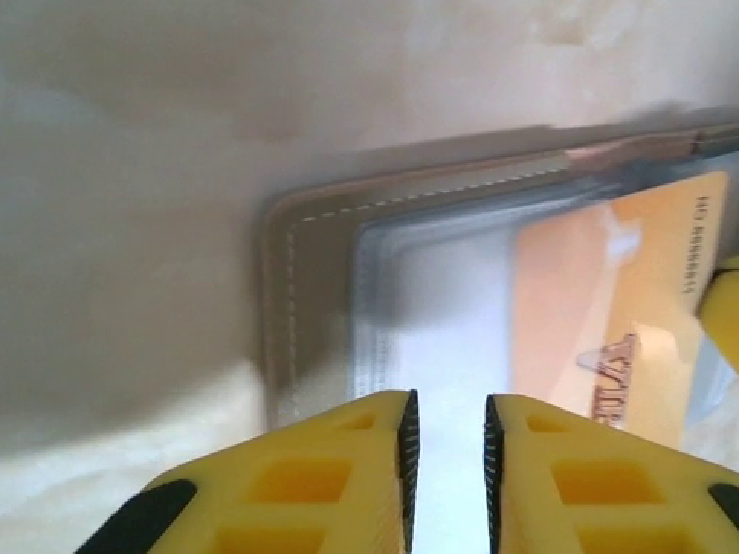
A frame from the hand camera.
- Please estimate how far the grey bifold card holder located at 361,258 lies ahead of the gripper tips along its pointing axis. Reply in plain English.
- Approximately 14 millimeters.
- State whether the grey bifold card holder located at 361,258 appears left or right of the gripper. Reply in plain English.
- Left for the grey bifold card holder located at 361,258.
- For the grey bifold card holder located at 361,258, give the up-or-down offset from the gripper's boresight in the wrist image. Reply in plain English.
- Should be 21 millimeters up.
